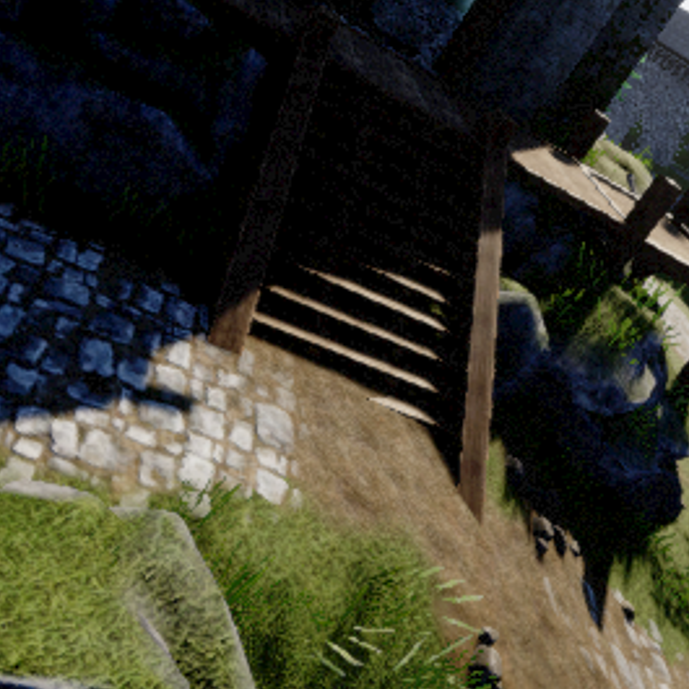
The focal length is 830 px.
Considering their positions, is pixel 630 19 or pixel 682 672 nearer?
pixel 682 672

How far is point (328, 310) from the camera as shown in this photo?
368 inches

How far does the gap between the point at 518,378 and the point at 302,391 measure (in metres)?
3.26

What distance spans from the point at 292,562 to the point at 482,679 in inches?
85.2

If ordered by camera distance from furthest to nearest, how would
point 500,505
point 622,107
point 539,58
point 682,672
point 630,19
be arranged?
point 622,107, point 630,19, point 539,58, point 682,672, point 500,505

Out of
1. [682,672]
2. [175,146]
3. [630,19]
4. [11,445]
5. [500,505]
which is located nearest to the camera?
[11,445]

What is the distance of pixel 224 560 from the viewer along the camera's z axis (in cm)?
656

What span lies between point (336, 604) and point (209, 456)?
5.00ft

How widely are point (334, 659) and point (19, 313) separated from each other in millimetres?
3646

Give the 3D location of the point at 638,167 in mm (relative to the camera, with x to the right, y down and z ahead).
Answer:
(6809, -4050, 18176)

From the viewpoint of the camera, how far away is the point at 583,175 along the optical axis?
1432 cm

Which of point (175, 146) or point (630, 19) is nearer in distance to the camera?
point (175, 146)

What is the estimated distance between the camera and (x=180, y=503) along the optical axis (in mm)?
6483

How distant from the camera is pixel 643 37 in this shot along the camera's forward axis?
16.5 meters

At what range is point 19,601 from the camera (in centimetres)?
487

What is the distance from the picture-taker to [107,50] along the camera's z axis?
8764 mm

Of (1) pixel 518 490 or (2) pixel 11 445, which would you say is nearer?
(2) pixel 11 445

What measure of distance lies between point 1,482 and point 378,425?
3914 mm

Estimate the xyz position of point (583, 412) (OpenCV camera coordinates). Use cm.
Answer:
(351, 91, 1224)

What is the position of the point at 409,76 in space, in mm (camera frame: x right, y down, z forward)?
(1044, -4311, 12803)

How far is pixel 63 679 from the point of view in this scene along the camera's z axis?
15.2ft

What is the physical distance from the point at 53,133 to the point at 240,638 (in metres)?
5.08

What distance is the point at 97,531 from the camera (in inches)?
226
